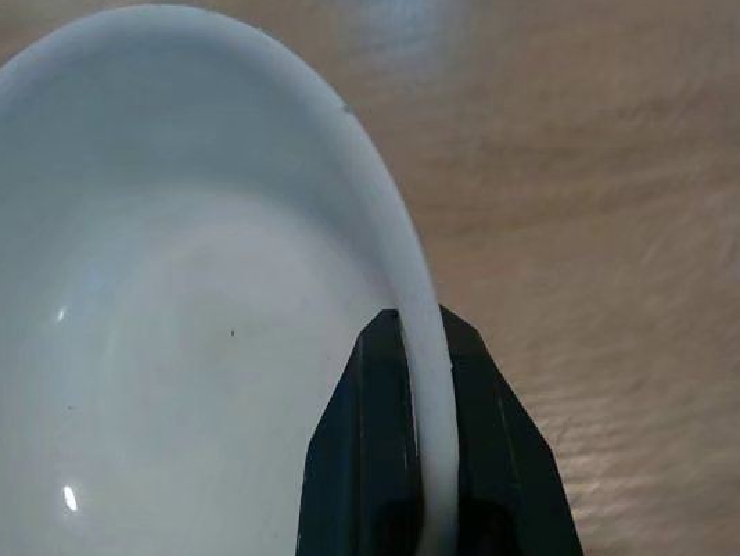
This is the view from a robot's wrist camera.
Operator: In terms of distance from the camera, does point <124, 528> exceed point <369, 418>? Return a boolean.
Robot: true
Operator: In terms of distance from the camera, does point <189, 20> exceed point <89, 510>? Return a boolean.
Robot: false
Operator: Find the distance between point <57, 255> and the camera. Answer in centimetres.
Robot: 13.5
Operator: distance from camera to point <4, 553>? Answer in centimetres.
Robot: 12.4
Operator: Tell me the distance from the viewpoint to point <133, 394>. Answer in centimetres.
Robot: 13.3
Operator: Any idea how far point <124, 528> is from point <133, 394>? Answer in centimetres.
Robot: 3.0
Operator: What's the straight distance from point <4, 553> over to point <57, 255>? Answer in centimetres.
Robot: 6.8
